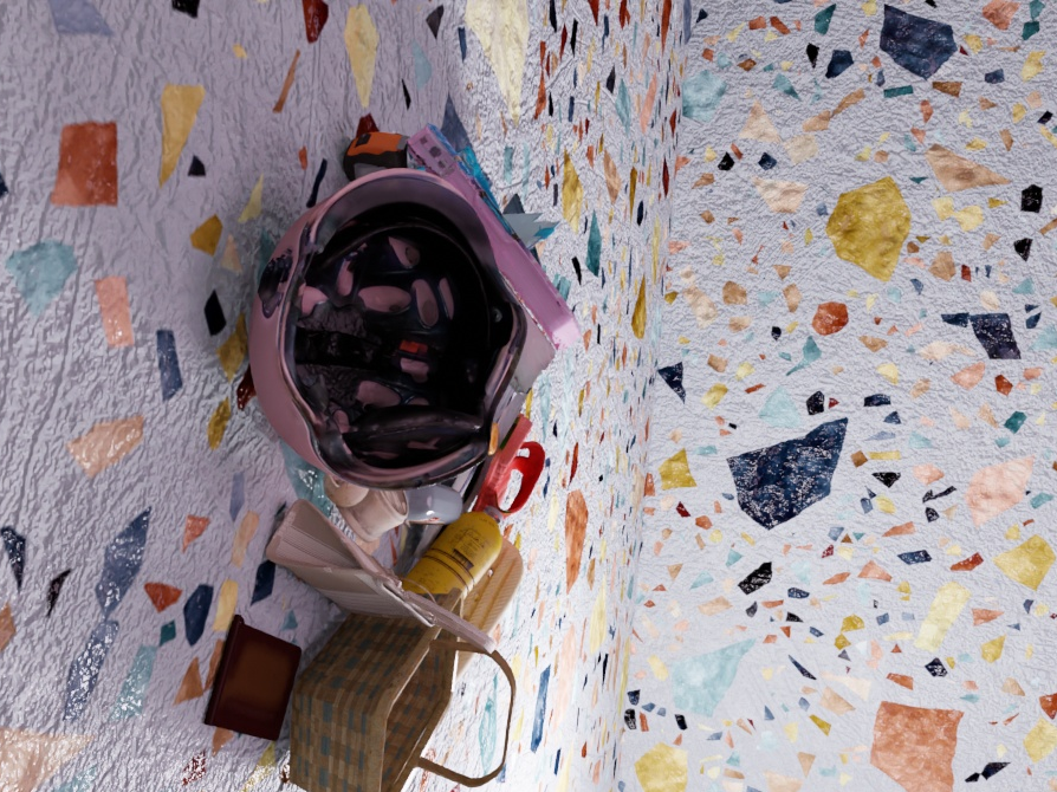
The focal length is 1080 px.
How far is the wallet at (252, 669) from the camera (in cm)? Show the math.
Opposite edges: (266, 633), (239, 733)
Actual span across the view ≈ 9.0 cm
Span in pixels = √((266 − 239)² + (733 − 633)²) = 104 px
Depth = focal length × actual span ÷ span in pixels = 1080 × 9.0 ÷ 104 = 93.5 cm
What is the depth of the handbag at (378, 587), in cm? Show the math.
Opposite edges: (290, 506), (488, 652)
Actual span across the view ≈ 22.5 cm
Span in pixels = √((488 − 290)² + (652 − 506)²) = 246 px
Depth = focal length × actual span ÷ span in pixels = 1080 × 22.5 ÷ 246 = 98.8 cm
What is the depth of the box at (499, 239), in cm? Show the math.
Opposite edges: (429, 126), (540, 371)
Actual span across the view ≈ 24.9 cm
Span in pixels = √((540 − 429)² + (371 − 126)²) = 269 px
Depth = focal length × actual span ÷ span in pixels = 1080 × 24.9 ÷ 269 = 100.0 cm
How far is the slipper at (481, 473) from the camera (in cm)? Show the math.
Opposite edges: (530, 412), (403, 540)
Actual span across the view ≈ 21.9 cm
Span in pixels = √((530 − 403)² + (540 − 412)²) = 180 px
Depth = focal length × actual span ÷ span in pixels = 1080 × 21.9 ÷ 180 = 131.4 cm
